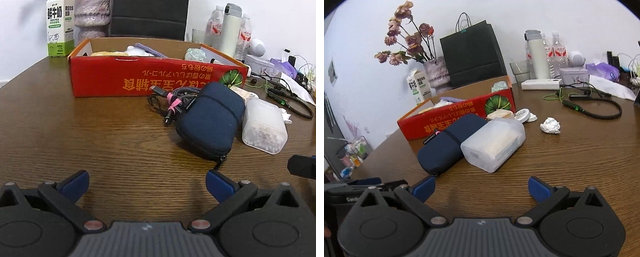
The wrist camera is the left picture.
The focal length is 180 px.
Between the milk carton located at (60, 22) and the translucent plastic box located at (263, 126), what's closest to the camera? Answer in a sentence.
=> Of the milk carton located at (60, 22) and the translucent plastic box located at (263, 126), the camera is closer to the translucent plastic box.
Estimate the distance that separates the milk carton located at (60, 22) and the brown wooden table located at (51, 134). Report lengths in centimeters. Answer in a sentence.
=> Going straight from the milk carton located at (60, 22) to the brown wooden table located at (51, 134) covers 44.9 cm.
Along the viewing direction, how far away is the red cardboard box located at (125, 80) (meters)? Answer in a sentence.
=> Relative to the camera, the red cardboard box located at (125, 80) sits at a depth of 0.286 m.
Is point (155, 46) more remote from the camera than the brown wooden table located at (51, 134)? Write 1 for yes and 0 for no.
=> 1
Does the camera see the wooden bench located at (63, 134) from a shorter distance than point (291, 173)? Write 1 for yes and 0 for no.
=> 0
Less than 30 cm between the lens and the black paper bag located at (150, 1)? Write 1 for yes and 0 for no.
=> 0
